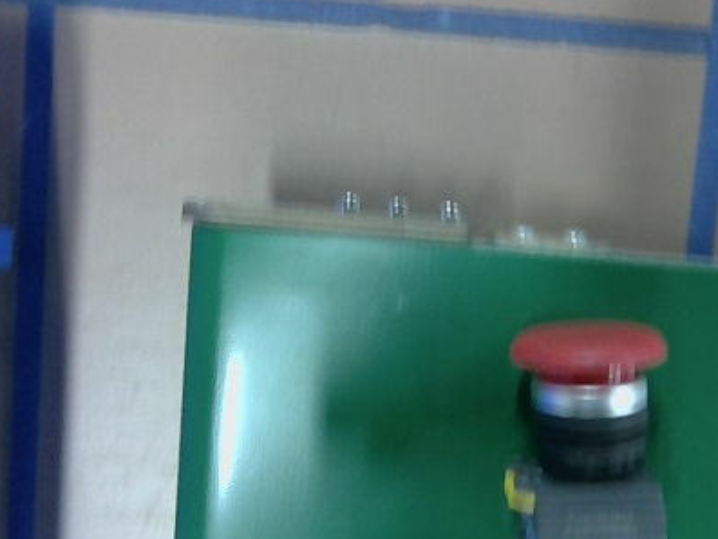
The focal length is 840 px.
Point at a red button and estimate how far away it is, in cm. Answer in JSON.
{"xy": [574, 353], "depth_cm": 22.8}
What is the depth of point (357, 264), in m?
0.234
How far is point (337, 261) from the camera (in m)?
0.234
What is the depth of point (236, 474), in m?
0.240
